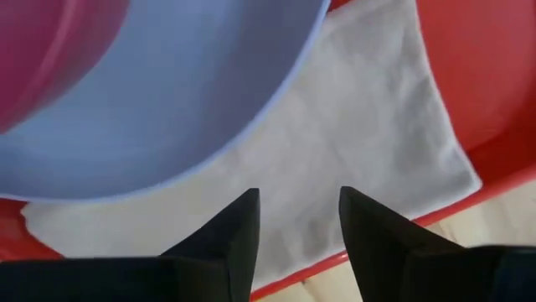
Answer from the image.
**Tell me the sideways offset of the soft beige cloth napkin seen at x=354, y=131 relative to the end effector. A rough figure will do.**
Right 0.04 m.

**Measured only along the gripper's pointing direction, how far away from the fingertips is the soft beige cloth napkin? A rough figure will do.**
0.06 m.

